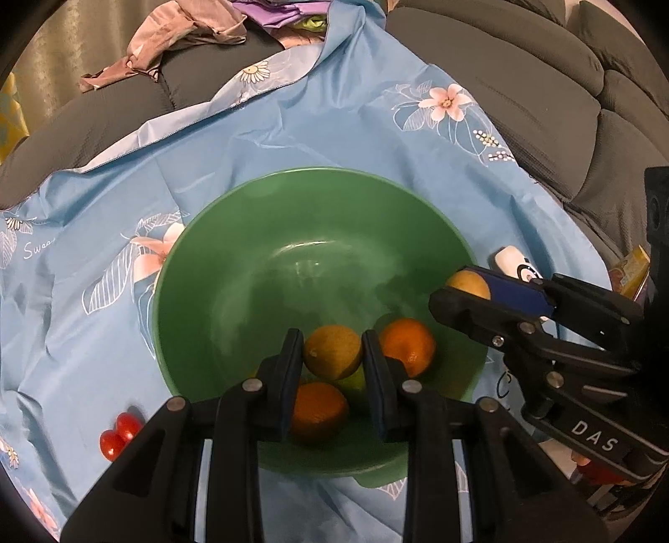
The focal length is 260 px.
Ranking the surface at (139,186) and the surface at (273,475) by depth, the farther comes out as the surface at (139,186).
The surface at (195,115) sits 35 cm from the camera.
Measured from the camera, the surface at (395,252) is 22 cm away.
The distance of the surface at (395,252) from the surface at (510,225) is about 22 cm.
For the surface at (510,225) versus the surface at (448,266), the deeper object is the surface at (510,225).
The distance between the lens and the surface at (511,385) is 16 cm.
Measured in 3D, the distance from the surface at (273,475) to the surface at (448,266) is 19 cm.
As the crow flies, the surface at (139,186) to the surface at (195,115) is 17 cm.
